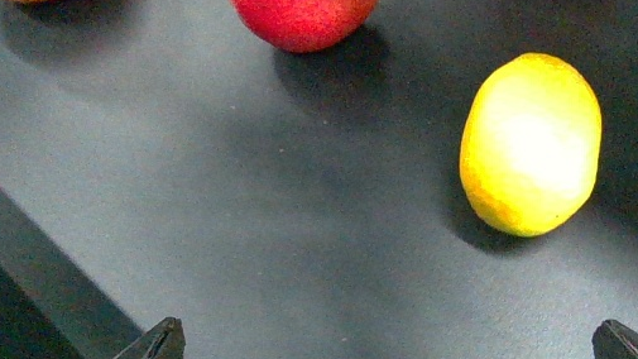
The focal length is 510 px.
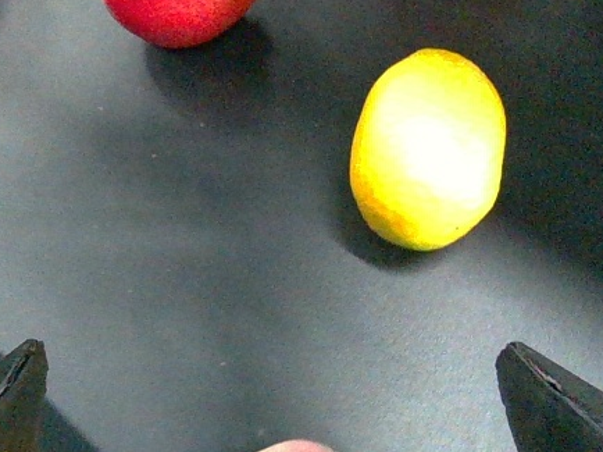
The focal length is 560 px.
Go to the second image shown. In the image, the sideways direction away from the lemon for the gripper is left.
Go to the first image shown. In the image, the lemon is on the right.
